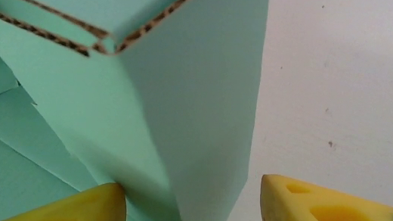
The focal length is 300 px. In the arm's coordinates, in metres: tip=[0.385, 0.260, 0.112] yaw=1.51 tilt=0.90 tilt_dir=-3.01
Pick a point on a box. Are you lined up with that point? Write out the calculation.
Box: at (191, 95)
Going straight down, the gripper lands at: (187, 191)
Gap right in the picture ≈ 0.011 m
Gap up in the picture ≈ 0.017 m
Picture right, in the arm's axes = (cos(yaw), sin(yaw)) = (cos(1.51), sin(1.51)) = (0.061, 0.998)
Picture up, in the arm's axes = (-sin(yaw), cos(yaw)) = (-0.998, 0.061)
Move = gap right × picture right + gap up × picture up = 0.011 × (0.061, 0.998) + 0.017 × (-0.998, 0.061) = (-0.016, 0.012) m
Goal = tip + move = (0.385, 0.260) + (-0.016, 0.012) = (0.369, 0.272) m
Length of the move = √((-0.016)² + 0.012²) = 0.02000 m
Lined up (within 0.02 m)? 0.02000 ≥ 0.02, so no
